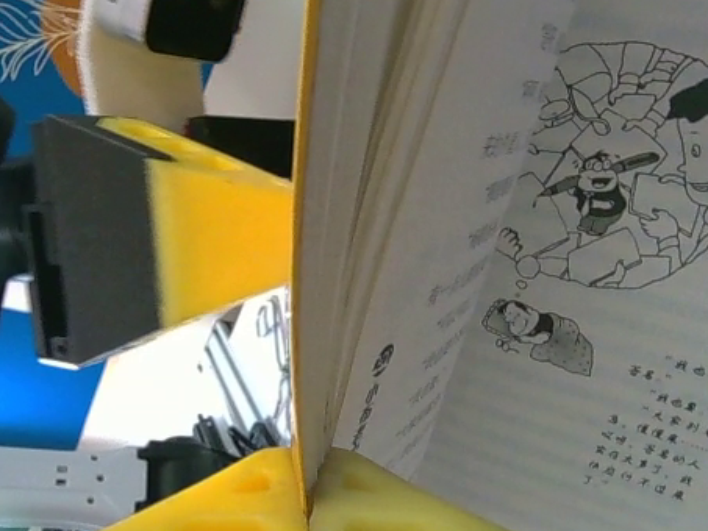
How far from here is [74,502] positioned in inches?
17.86

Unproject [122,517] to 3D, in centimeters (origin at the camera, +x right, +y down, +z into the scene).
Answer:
(-18.1, 19.8, 46.5)

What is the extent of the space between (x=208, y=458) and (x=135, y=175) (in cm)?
45.8

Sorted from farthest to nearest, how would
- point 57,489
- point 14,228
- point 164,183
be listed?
point 57,489 → point 14,228 → point 164,183

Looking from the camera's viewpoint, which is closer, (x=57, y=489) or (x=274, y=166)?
(x=274, y=166)

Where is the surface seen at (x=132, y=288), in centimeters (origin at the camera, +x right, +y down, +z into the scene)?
(-4.7, 0.5, 12.7)

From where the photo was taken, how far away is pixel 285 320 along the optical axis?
67.0cm

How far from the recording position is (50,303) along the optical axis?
0.150m

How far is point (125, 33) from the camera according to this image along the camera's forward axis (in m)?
0.181

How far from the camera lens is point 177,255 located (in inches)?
4.78

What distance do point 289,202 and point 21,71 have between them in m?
0.621

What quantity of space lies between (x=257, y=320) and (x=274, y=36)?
0.335 m

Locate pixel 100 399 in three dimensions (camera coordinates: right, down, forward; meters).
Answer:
(-0.340, 0.180, 0.797)

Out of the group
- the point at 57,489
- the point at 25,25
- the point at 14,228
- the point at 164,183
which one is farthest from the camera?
the point at 25,25

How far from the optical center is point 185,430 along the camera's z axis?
849mm

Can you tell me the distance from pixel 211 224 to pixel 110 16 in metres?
0.101

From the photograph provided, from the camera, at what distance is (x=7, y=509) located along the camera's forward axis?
43.2 centimetres

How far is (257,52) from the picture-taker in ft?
2.320

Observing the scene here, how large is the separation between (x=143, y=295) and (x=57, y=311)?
41 millimetres

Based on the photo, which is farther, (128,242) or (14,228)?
(14,228)

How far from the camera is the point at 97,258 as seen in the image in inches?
5.13

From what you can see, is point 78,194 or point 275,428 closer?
point 78,194

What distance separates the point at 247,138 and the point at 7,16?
526 millimetres
